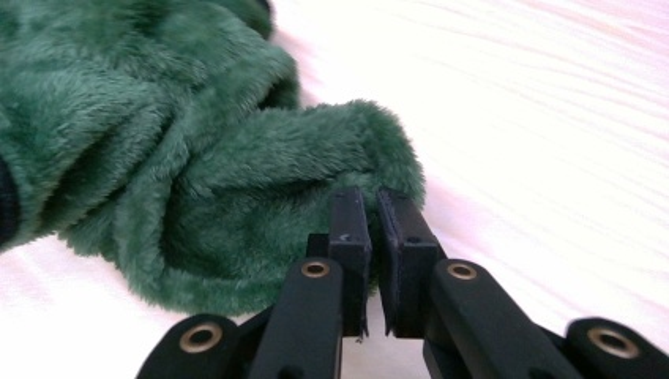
The z-distance from the camera to point (529, 292) is 14.1 centimeters.
The camera sees point (261, 198) at a depth of 12.1 centimeters.
The estimated depth of point (150, 267) from the camera is 9.9 centimeters.
